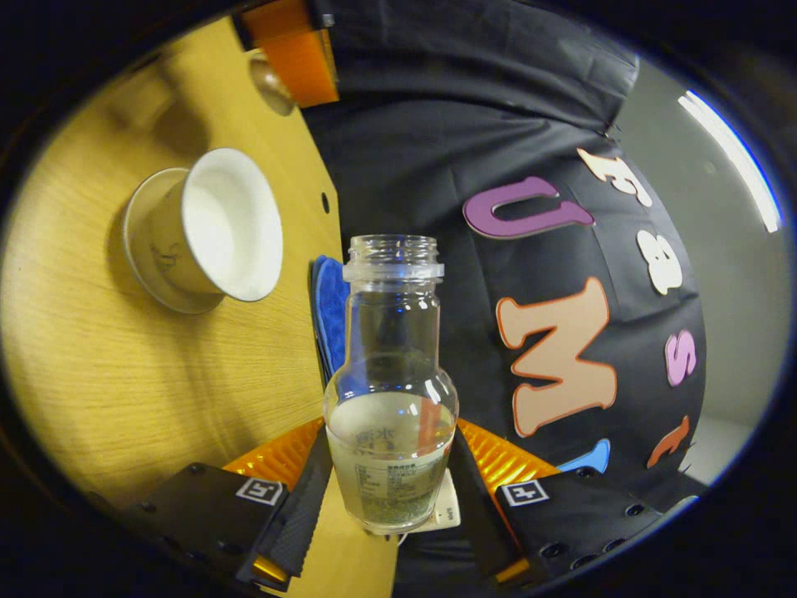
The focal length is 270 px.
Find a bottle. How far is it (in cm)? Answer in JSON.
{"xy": [389, 391], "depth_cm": 9.8}
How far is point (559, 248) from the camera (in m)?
0.588
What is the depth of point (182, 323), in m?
0.134
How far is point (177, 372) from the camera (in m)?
0.119
